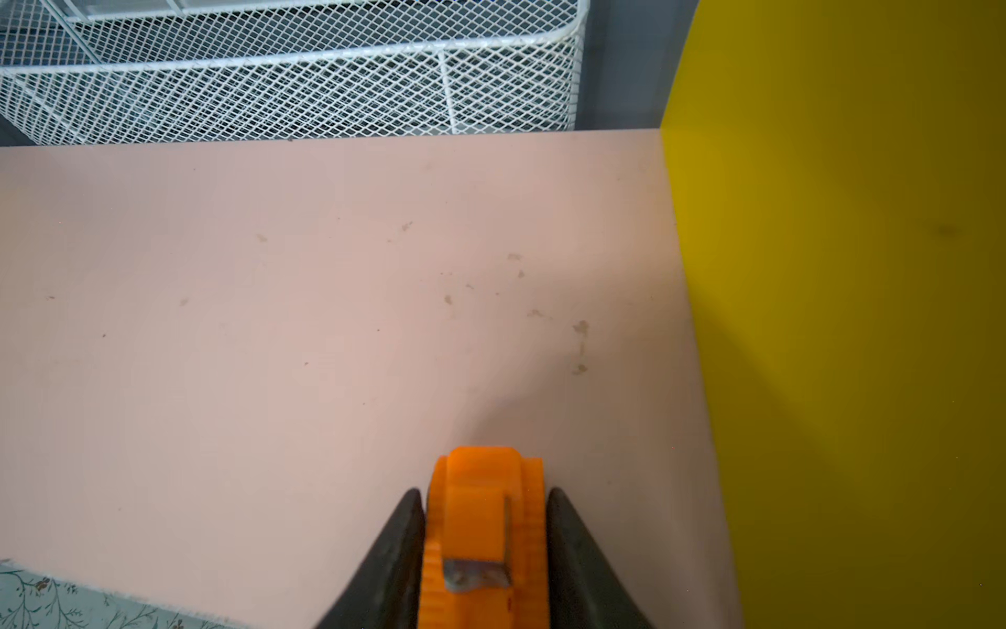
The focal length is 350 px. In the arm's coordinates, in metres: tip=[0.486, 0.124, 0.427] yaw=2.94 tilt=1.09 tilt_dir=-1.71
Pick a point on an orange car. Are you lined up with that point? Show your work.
Orange car: at (478, 522)
Going straight down, the gripper lands at: (481, 507)
Offset right in the picture ≈ 0.002 m
Offset up in the picture ≈ -0.006 m
Picture right, in the arm's axes = (cos(yaw), sin(yaw)) = (cos(2.94), sin(2.94)) = (-0.980, 0.200)
Picture up, in the arm's axes = (-sin(yaw), cos(yaw)) = (-0.200, -0.980)
Move = offset right * picture right + offset up * picture up = 0.002 * (-0.980, 0.200) + (-0.006) * (-0.200, -0.980) = (-0.001, 0.006) m
New position = tip + move = (0.486, 0.124) + (-0.001, 0.006) = (0.485, 0.130) m
Distance to move = sqrt((-0.001)^2 + 0.006^2) = 0.006 m
Lined up (within 0.02 m)? 0.006 < 0.02, so yes
